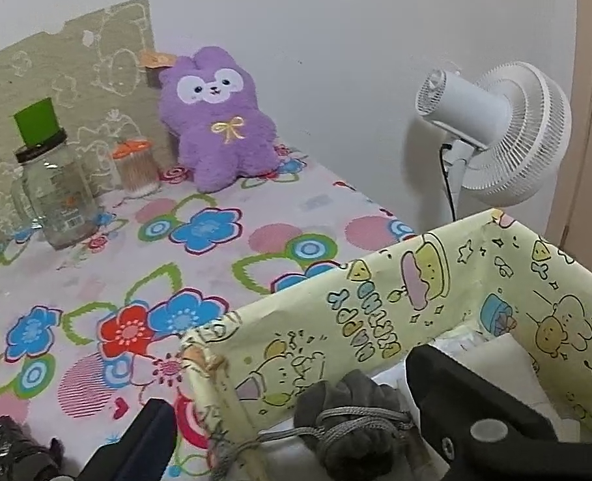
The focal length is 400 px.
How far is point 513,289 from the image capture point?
213 millimetres

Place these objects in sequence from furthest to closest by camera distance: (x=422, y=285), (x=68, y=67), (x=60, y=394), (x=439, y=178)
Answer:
(x=439, y=178), (x=68, y=67), (x=60, y=394), (x=422, y=285)

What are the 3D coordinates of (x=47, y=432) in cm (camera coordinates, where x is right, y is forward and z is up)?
(-19.0, 23.4, -13.6)

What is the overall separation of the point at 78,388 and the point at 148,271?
14.6cm

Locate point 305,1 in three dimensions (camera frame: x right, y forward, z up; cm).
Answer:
(1.2, 58.4, 40.1)

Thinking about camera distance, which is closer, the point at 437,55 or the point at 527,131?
the point at 527,131

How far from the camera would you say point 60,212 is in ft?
1.417

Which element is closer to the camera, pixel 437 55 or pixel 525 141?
pixel 525 141

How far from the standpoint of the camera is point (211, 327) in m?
0.165

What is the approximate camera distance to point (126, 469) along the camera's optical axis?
0.252 feet

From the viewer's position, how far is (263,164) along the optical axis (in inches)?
20.66

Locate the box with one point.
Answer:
(374, 297)

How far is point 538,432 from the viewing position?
5.8 centimetres

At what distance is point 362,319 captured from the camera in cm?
20.0

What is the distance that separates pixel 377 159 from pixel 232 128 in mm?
383

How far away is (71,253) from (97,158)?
186mm

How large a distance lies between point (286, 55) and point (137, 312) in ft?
1.587

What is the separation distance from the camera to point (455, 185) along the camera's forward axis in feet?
2.293
